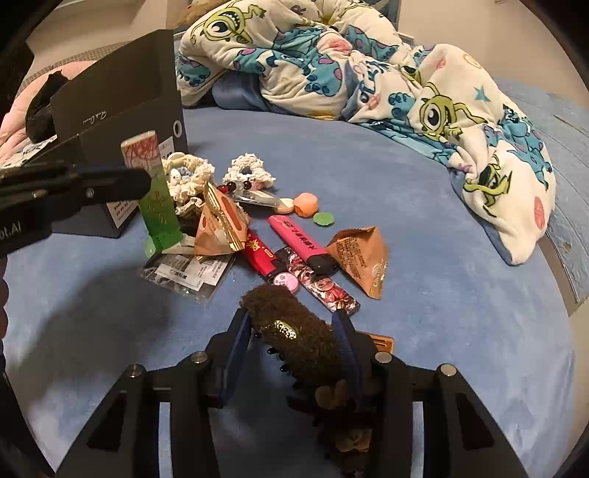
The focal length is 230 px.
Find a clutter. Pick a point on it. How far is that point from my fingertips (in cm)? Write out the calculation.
Where the fingertips would meet: pixel (292, 315), depth: about 12.9 cm
Clutter: pixel (360, 251), depth: about 15.3 cm
Ahead = object depth - fingertip depth = 15.3 - 12.9 = 2.4 cm
Right of the fingertips: about 4.8 cm
Down from the fingertips: about -3.8 cm
Total distance = sqrt(ahead^2 + right^2 + down^2) = sqrt(2.4^2 + 4.8^2 + (-3.8)^2) = 6.6 cm
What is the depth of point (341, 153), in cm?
34.8
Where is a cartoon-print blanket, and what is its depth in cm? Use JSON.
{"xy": [404, 88], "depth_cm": 43.5}
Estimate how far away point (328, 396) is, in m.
0.087
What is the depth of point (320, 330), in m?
0.109
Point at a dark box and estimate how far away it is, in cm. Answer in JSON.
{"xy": [127, 95], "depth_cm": 20.2}
